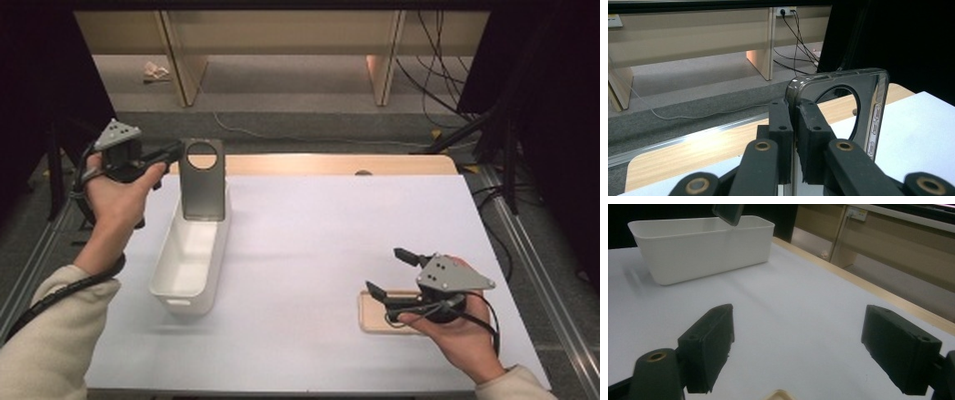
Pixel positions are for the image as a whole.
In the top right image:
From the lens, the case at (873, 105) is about 16.6 centimeters away.
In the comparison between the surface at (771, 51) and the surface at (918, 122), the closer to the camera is the surface at (918, 122).
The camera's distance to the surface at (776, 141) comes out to 8.0 centimeters.
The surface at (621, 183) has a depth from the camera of 97.2 centimeters.
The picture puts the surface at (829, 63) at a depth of 163.2 centimeters.
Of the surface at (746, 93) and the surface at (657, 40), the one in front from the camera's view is the surface at (657, 40).
